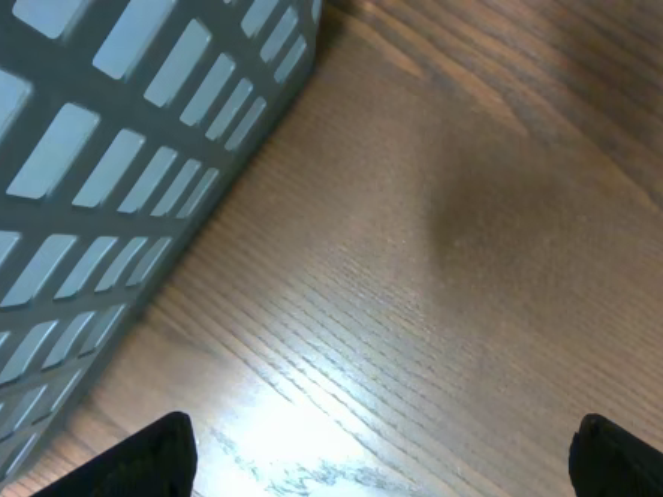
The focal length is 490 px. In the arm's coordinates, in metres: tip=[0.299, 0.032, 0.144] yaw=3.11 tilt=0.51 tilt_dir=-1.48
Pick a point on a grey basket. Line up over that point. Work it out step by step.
Grey basket: at (92, 110)
Going straight down, the gripper lands at: (396, 349)
Offset right in the picture: about -0.072 m
Offset up in the picture: about 0.074 m
Picture right, in the arm's axes = (cos(yaw), sin(yaw)) = (cos(3.11), sin(3.11)) = (-1.000, 0.032)
Picture up, in the arm's axes = (-sin(yaw), cos(yaw)) = (-0.032, -1.000)
Move = offset right * picture right + offset up * picture up = -0.072 * (-1.000, 0.032) + 0.074 * (-0.032, -1.000) = (0.070, -0.076) m
Goal = tip + move = (0.299, 0.032) + (0.070, -0.076) = (0.369, -0.044) m
Length of the move = sqrt(0.070^2 + (-0.076)^2) = 0.103 m
Lined up before moving (within 0.02 m)? 0.103 >= 0.02, so no
